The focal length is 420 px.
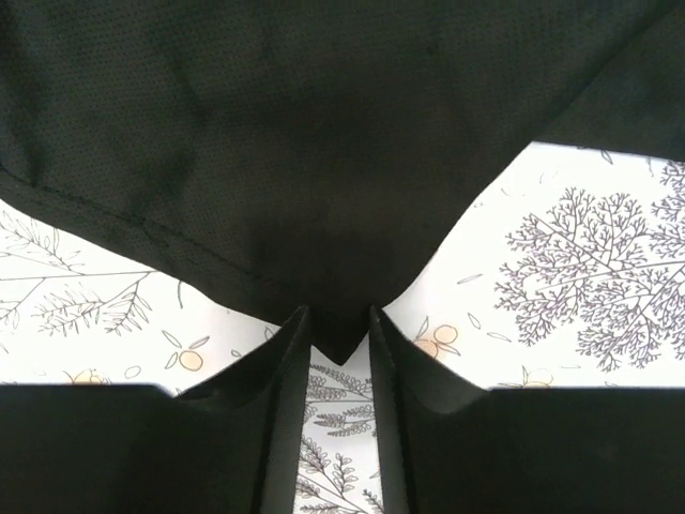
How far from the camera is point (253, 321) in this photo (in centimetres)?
15.5

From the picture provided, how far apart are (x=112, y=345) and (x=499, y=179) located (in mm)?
153

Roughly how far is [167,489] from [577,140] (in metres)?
0.135

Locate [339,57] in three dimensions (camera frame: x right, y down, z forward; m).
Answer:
(-0.001, -0.057, 0.117)

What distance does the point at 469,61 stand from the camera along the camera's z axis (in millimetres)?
118

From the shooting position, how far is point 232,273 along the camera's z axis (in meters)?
0.147

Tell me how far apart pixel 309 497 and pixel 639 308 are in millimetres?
154

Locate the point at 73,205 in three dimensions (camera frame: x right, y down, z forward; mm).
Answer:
(-89, -19, 137)

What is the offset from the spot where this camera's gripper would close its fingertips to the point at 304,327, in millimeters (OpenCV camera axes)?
(-10, 1, -22)

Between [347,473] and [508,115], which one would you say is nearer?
[508,115]

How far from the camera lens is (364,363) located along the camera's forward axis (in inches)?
6.30

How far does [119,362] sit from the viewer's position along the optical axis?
165 mm

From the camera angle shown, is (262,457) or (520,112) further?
(520,112)

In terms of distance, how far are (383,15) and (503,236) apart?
0.076 meters

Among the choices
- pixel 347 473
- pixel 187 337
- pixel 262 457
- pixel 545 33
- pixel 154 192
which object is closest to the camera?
pixel 262 457

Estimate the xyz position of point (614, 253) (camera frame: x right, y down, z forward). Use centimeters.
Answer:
(9.1, -0.3, 13.9)

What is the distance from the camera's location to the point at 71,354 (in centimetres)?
16.4

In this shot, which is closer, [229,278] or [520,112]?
[520,112]

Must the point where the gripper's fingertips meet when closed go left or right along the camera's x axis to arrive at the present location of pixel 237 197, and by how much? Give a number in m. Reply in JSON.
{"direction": "left", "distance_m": 0.033}

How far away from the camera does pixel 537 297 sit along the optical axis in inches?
5.75

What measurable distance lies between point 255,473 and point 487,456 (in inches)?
1.42

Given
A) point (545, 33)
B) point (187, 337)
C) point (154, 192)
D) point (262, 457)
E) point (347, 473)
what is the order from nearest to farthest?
point (262, 457) → point (545, 33) → point (154, 192) → point (187, 337) → point (347, 473)

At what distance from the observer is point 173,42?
117 millimetres

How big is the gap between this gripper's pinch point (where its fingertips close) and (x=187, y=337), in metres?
0.059

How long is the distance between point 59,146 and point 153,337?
0.073m

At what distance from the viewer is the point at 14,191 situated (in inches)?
5.37

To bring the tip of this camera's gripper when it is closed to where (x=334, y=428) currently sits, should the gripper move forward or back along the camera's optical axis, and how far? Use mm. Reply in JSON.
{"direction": "forward", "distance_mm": 23}
